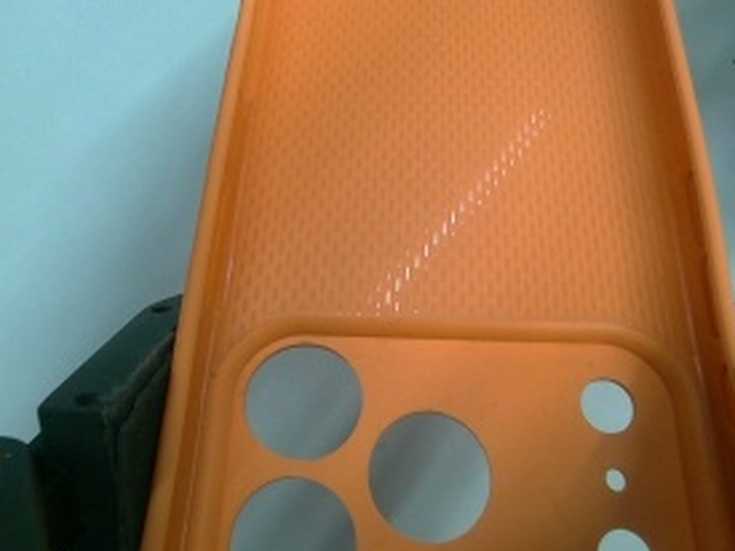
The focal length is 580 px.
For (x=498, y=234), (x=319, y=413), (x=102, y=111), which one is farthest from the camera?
(x=102, y=111)

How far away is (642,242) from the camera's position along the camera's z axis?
88 mm

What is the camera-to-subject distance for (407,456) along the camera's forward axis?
0.518ft

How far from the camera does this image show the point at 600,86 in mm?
101

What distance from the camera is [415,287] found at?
84 mm

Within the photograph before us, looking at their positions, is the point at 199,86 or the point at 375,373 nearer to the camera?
the point at 375,373

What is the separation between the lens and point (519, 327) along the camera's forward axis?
0.265 feet

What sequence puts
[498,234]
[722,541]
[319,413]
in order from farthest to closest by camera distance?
[319,413]
[498,234]
[722,541]

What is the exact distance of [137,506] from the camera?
6.7cm

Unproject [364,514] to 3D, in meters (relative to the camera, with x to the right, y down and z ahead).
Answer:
(0.000, 0.031, 0.074)

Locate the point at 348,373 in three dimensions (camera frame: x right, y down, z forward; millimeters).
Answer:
(-5, 28, 165)

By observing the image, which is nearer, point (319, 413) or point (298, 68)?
point (298, 68)

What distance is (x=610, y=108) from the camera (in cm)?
9.9

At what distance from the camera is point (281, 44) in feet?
0.344

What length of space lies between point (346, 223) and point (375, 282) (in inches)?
0.42

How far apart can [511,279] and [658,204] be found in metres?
0.029

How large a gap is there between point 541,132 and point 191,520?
3.11 inches

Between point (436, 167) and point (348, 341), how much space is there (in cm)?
3.3

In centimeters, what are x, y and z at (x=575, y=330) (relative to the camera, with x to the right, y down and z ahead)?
(2.9, 0.8, 8.0)

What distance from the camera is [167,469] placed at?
7.1 centimetres

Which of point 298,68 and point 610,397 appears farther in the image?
point 610,397

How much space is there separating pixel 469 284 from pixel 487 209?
0.014 metres

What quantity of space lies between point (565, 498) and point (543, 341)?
0.021 meters
